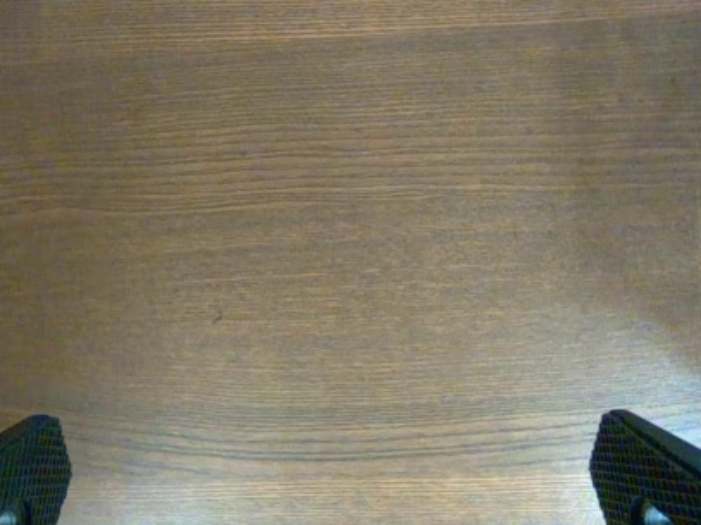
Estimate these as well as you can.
[INFO] measured depth of the surface at (133,341): 14.1 inches.
[INFO] measured depth of the surface at (0,398): 14.3 inches.
[INFO] measured depth of the surface at (161,67): 13.9 inches.
[INFO] measured depth of the surface at (641,7): 13.5 inches.
